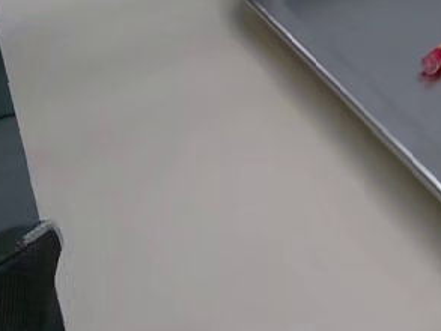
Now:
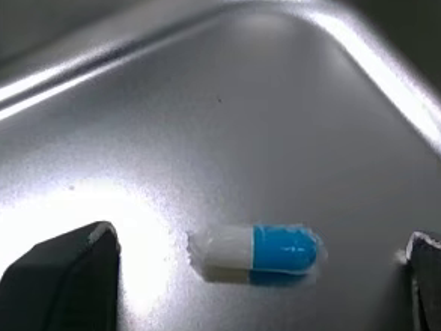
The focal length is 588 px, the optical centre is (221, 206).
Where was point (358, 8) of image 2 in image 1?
out of view
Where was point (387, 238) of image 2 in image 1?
out of view
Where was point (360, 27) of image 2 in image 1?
out of view
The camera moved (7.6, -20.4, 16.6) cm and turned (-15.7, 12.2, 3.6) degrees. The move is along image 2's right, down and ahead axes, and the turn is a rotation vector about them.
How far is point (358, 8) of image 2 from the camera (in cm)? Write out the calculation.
Same point in image 1: out of view, so can't triangulate
Estimated depth ≈ 12.5 cm
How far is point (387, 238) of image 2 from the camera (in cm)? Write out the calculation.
Same point in image 1: out of view, so can't triangulate
Estimated depth ≈ 11.0 cm
